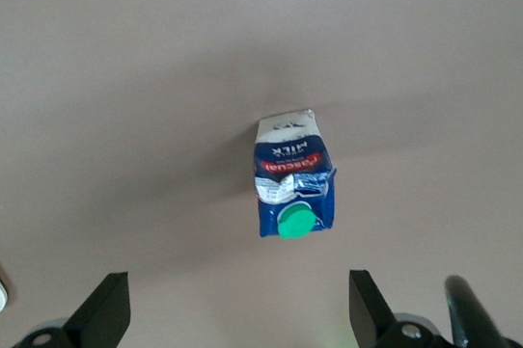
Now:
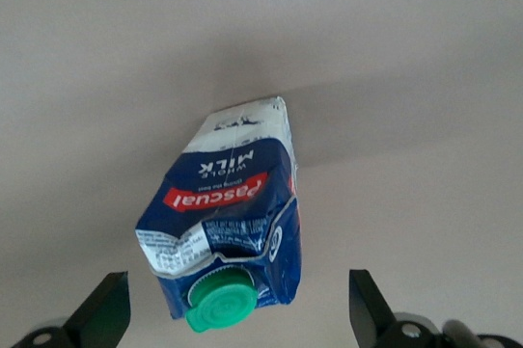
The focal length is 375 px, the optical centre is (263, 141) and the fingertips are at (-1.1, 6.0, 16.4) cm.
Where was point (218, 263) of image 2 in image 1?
[298, 198]
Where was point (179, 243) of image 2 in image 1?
[280, 184]
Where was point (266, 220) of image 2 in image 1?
[326, 174]
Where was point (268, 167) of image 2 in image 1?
[319, 150]
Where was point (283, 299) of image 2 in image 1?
[326, 225]
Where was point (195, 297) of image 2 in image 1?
[283, 217]
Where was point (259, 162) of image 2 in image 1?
[312, 148]
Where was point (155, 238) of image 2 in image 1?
[266, 182]
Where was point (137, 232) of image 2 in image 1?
[256, 179]
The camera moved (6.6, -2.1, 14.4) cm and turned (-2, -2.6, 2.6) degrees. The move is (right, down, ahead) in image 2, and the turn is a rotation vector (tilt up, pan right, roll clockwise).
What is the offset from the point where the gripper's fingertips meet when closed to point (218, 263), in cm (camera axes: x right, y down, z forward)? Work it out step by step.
Match in image 1: (298, 198)
Lens distortion: small
With the camera's turn undone = (298, 198) rotated by (2, 2.6, -2.6) degrees = (317, 183)
Shift in x = 317 − 218 = 99 px
Pixels from centre = 317 − 263 = 54 px
Depth = (focal length × move right − pixels from centre × move ahead) / shift = (375 × 6.6 − 54 × 14.4) / 99 = (2475 − 777.6) / 99 = 1697.4 / 99 = 17.1 cm
Right of the camera = (x − centre x) × depth / focal length = (218 − 263) × 17.1 / 375 = -2.1 cm
Down from the camera = (y − centre y) × depth / focal length = (263 − 141) × 17.1 / 375 = 5.6 cm
From the fingertips = (right, down, depth) − fingertips = (-2.1, 5.6, 17.1) − (-1.1, 6.0, 16.4) = (-1.0, -0.4, 0.7) cm
Would closing now pinch that exact spot? maybe
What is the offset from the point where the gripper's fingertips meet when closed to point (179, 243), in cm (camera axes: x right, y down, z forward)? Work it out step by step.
Match in image 1: (280, 184)
Lens distortion: small
With the camera's turn undone = (280, 184) rotated by (2, 2.6, -2.6) degrees = (299, 170)
Shift in x = 299 − 179 = 120 px
Pixels from centre = 299 − 263 = 36 px
Depth = (focal length × move right − pixels from centre × move ahead) / shift = (375 × 6.6 − 36 × 14.4) / 120 = (2475 − 518.4) / 120 = 1956.6 / 120 = 16.3 cm
Right of the camera = (x − centre x) × depth / focal length = (179 − 263) × 16.3 / 375 = -3.7 cm
Down from the camera = (y − centre y) × depth / focal length = (243 − 141) × 16.3 / 375 = 4.4 cm
From the fingertips = (right, down, depth) − fingertips = (-3.7, 4.4, 16.3) − (-1.1, 6.0, 16.4) = (-2.6, -1.6, -0.1) cm
Would closing now pinch that exact spot? maybe
